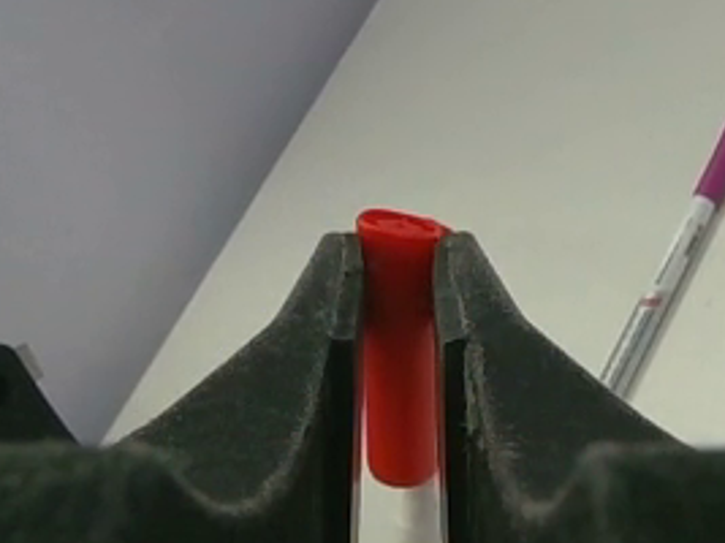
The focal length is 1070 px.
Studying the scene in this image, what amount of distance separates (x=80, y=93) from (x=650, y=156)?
0.449 m

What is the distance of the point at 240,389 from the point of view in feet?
0.304

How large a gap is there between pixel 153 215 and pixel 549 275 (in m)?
0.400

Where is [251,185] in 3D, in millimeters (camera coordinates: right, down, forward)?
(-87, -68, 845)

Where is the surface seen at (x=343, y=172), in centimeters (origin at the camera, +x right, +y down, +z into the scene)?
(-1.3, -6.8, 72.1)

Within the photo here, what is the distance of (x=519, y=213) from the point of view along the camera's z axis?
0.539 m

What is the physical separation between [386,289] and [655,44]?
422 millimetres

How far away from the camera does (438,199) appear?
60.7 cm

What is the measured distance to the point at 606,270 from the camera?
1.535 feet

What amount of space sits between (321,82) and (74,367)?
0.289 m

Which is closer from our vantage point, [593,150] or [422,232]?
[422,232]

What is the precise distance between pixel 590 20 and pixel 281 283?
26.2 cm

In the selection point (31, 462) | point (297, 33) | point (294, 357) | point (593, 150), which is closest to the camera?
point (31, 462)

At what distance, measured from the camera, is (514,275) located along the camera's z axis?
51.7cm

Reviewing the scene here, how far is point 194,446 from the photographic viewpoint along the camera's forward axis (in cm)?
7.9

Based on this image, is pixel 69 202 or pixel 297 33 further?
pixel 297 33

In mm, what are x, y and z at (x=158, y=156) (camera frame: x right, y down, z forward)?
(-153, -88, 806)

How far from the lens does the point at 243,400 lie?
90 mm

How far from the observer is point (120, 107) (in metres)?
0.786

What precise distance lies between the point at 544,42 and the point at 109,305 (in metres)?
0.386

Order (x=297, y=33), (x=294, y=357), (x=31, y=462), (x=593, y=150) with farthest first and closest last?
1. (x=297, y=33)
2. (x=593, y=150)
3. (x=294, y=357)
4. (x=31, y=462)

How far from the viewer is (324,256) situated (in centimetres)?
13.4
